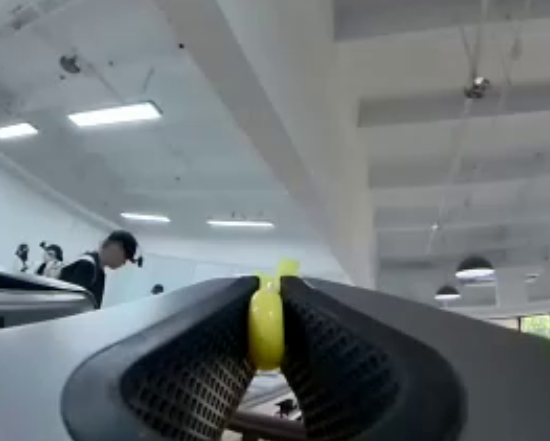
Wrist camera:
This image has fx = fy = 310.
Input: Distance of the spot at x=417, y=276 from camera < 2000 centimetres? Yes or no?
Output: yes
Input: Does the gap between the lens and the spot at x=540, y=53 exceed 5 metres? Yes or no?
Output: no
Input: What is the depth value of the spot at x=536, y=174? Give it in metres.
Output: approximately 3.780 metres
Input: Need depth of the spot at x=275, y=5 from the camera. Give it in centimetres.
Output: approximately 117.3 centimetres
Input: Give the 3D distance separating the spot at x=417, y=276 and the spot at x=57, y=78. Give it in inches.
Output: approximately 300.1 inches
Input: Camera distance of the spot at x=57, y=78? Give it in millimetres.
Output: approximately 3330 millimetres
